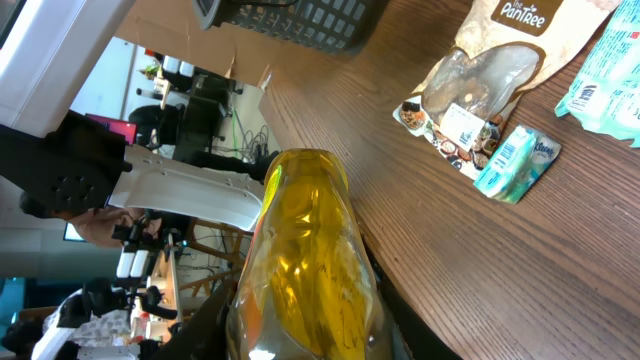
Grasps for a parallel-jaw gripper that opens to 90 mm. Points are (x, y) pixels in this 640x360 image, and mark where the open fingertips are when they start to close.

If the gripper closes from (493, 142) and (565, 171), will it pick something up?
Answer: Yes

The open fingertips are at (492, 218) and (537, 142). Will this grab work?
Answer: No

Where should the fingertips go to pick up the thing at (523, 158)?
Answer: [[495, 204], [542, 126]]

